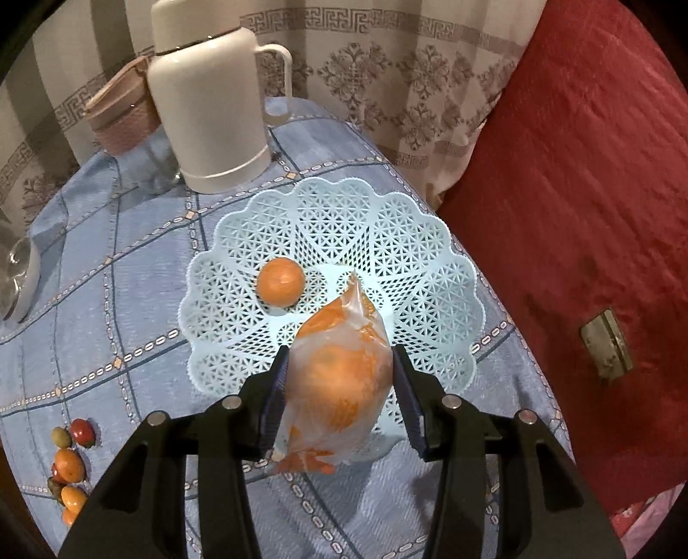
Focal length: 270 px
Prompt: Does the point at <509, 262> fall at a range of less than 200cm from the camera?
[A] No [B] Yes
Response: B

Prompt: Which is closer to the camera if you compare the point at <438, 351> and the point at <330, 394>?
[A] the point at <330, 394> [B] the point at <438, 351>
Response: A

Prompt: I need to know which of the point at <193, 99> and the point at <359, 106> is farther from the camera.
[A] the point at <359, 106> [B] the point at <193, 99>
Response: A

Prompt: Which is further into the scene, the point at <425, 183> or the point at <433, 134>?
[A] the point at <433, 134> [B] the point at <425, 183>
Response: B

